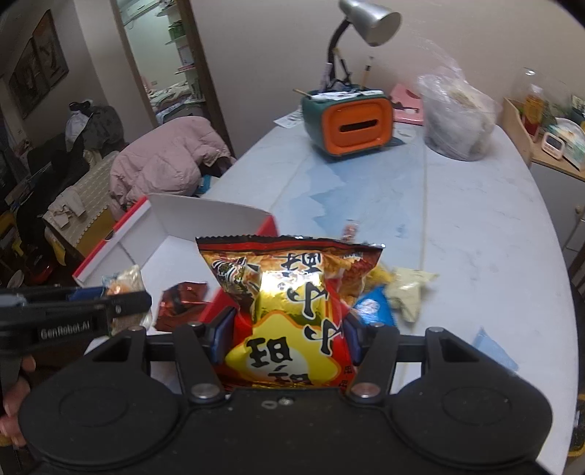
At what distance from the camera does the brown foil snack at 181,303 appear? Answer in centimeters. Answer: It's roughly 33.0 centimeters from the lens.
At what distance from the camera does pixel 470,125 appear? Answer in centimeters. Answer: It's roughly 47.6 centimeters from the lens.
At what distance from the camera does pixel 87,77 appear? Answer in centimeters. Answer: It's roughly 125.5 centimeters from the lens.
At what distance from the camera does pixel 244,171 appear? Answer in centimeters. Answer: It's roughly 64.2 centimeters from the lens.
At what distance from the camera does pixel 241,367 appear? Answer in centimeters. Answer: It's roughly 10.1 centimeters from the lens.
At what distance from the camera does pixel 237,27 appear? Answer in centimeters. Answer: It's roughly 83.8 centimeters from the lens.
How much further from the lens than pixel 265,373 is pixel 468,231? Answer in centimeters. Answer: 30.0 centimeters.
